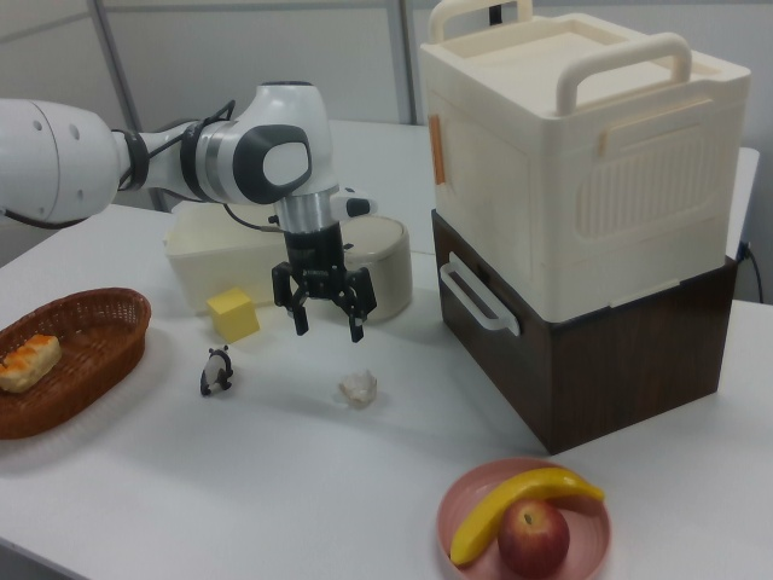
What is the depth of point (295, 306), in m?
1.011
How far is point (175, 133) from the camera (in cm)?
85.7
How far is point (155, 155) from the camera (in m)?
0.837
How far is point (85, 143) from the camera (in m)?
0.633
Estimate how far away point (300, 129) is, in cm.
85.5
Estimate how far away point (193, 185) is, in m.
0.852
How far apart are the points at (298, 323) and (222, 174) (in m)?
0.282
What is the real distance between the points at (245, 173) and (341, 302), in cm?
23.6
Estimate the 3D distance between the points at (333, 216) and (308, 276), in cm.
10.1
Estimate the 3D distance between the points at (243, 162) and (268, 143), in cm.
3.6
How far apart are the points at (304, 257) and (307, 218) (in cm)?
5.6
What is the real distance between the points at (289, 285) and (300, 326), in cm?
6.0
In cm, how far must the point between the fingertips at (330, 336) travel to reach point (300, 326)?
4.6
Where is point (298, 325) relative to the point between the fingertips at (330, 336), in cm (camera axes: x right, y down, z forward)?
-4.4, -1.5, 0.6
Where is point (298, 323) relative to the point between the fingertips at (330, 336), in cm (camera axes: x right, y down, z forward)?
-4.4, -1.8, 0.5
